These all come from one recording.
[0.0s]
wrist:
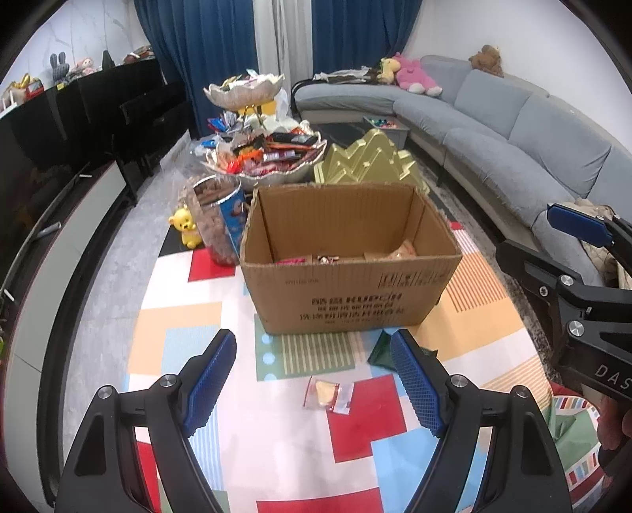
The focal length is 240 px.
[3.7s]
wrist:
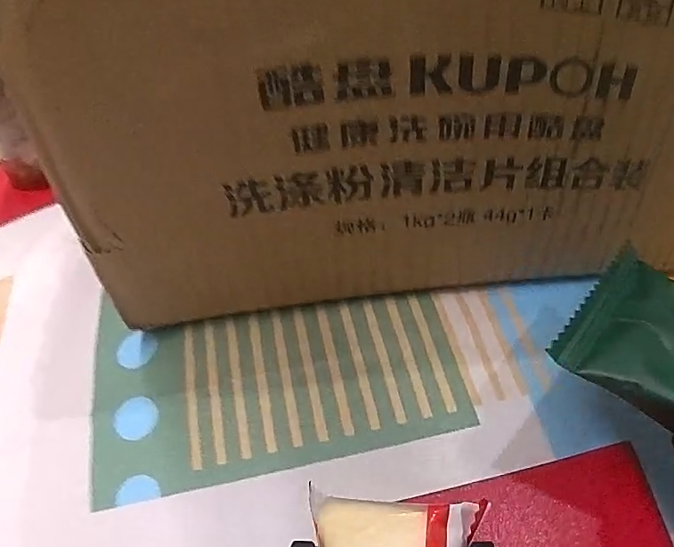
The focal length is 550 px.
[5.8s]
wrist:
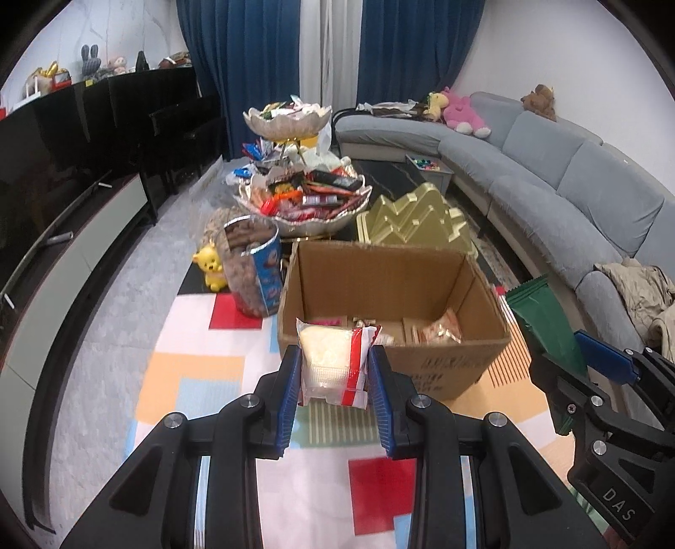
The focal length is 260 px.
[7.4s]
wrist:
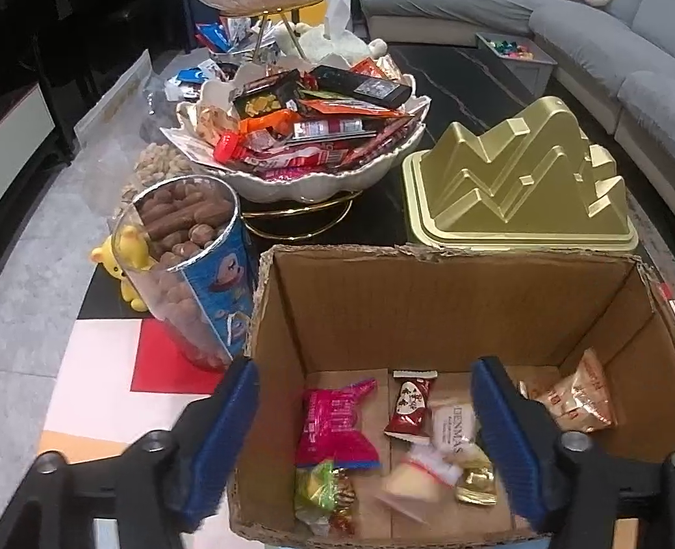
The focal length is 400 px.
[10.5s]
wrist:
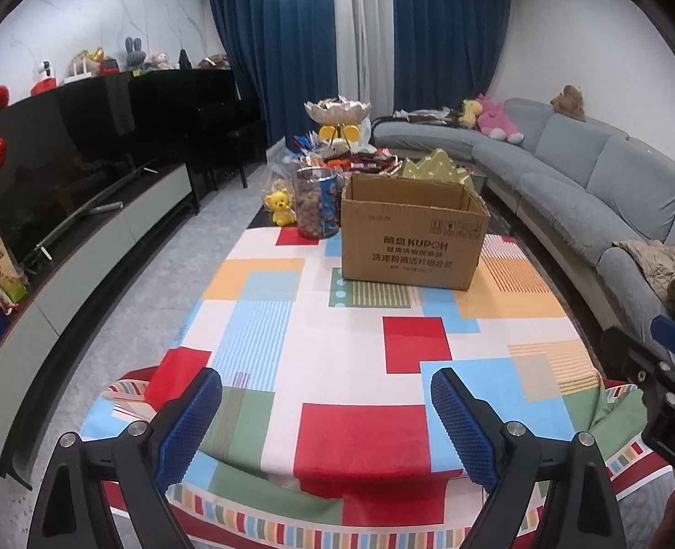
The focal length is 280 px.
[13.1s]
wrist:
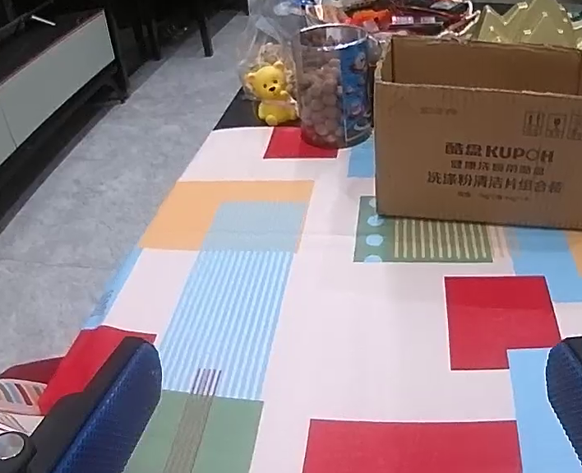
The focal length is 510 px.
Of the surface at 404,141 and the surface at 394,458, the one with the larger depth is the surface at 404,141.
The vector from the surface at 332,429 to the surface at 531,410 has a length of 0.148 m.
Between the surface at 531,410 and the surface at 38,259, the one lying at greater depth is the surface at 38,259.
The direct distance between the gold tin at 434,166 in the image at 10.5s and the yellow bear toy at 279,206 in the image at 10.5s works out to 0.372 m.
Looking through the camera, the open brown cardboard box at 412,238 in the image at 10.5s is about 0.427 m away.
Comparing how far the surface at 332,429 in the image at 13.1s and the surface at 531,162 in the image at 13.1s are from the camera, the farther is the surface at 531,162 in the image at 13.1s.
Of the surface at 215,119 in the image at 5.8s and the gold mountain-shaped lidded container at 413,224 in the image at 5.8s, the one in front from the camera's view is the gold mountain-shaped lidded container at 413,224 in the image at 5.8s.
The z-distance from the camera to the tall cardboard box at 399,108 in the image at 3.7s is 0.144 m.
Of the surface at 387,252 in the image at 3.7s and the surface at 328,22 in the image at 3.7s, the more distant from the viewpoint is the surface at 387,252 in the image at 3.7s.
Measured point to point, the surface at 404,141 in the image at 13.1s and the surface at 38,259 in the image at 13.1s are 1.097 m apart.
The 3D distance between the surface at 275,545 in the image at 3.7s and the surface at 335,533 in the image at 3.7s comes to 0.048 m.
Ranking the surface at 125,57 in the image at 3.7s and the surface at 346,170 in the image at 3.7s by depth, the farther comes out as the surface at 346,170 in the image at 3.7s.
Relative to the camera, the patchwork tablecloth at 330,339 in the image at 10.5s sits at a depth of 0.398 m.
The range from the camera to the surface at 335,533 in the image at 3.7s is 0.109 m.
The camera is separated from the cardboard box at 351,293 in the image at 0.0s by 0.256 m.
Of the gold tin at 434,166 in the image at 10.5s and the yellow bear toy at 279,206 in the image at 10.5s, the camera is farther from the yellow bear toy.
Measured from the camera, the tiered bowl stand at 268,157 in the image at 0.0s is 0.455 m away.
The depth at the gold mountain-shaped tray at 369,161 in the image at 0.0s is 0.370 m.
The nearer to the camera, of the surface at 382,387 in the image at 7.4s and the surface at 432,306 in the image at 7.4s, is the surface at 432,306 in the image at 7.4s.
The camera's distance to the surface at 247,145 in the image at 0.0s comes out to 0.533 m.
